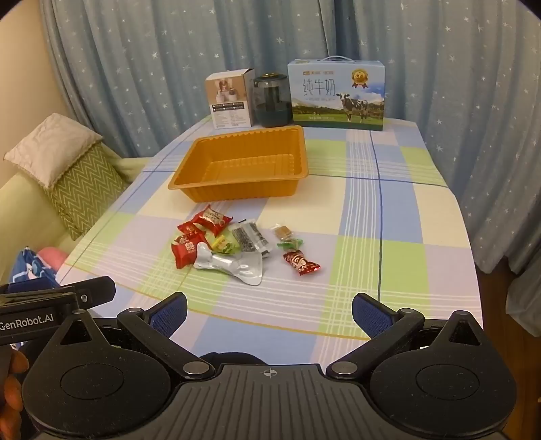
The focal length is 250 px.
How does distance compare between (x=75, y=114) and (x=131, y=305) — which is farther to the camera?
(x=75, y=114)

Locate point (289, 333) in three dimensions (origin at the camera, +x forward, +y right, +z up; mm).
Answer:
(303, 25, -125)

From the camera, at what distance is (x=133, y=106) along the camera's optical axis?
107.1 cm

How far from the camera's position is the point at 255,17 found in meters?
0.663

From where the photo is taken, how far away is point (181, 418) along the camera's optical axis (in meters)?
0.038

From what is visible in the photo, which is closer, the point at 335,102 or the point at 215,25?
the point at 335,102

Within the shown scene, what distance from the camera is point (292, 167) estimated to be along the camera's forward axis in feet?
1.823

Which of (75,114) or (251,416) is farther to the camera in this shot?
(75,114)

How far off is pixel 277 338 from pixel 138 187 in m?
0.547

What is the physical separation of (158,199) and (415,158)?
63.4 cm

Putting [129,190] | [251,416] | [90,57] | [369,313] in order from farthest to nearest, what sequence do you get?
[90,57], [129,190], [369,313], [251,416]

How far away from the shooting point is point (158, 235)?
1.531 feet

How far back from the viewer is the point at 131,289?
38.0cm

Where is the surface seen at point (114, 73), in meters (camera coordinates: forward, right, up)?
(0.921, -0.797, 0.821)

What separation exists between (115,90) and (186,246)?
1.184 m

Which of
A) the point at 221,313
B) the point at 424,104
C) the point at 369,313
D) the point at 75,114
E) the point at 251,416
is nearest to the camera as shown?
the point at 251,416

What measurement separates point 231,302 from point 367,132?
607 mm

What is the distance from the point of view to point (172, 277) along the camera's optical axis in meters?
0.390

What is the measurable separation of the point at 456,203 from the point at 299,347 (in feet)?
1.387

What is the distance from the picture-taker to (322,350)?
28.0 cm

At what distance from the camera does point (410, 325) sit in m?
0.075

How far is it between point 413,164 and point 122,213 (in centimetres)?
70.8

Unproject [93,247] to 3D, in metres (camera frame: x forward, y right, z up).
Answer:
(0.469, -0.398, -0.031)
